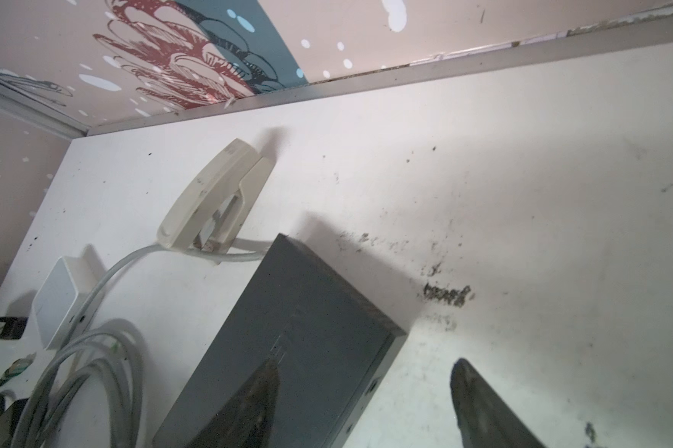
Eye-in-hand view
The left/right displacement of the beige stapler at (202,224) relative to the tool tip is 12.9 cm left.
The beige stapler lies ahead of the gripper tips, along the gripper axis, by 12.4 cm.
